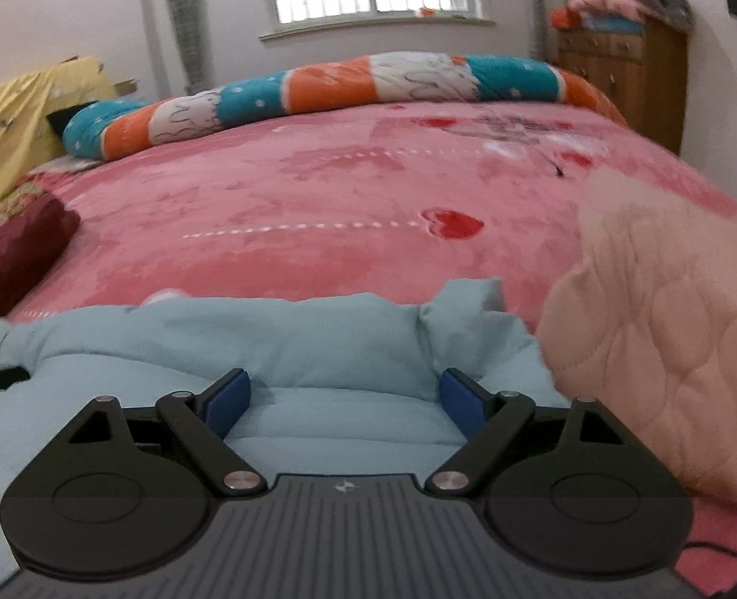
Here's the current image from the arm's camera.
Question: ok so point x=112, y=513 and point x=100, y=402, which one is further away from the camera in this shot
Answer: point x=100, y=402

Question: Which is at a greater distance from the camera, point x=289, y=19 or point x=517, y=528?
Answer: point x=289, y=19

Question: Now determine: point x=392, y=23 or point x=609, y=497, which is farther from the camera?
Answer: point x=392, y=23

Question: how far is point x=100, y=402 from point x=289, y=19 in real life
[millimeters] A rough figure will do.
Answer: ~2538mm

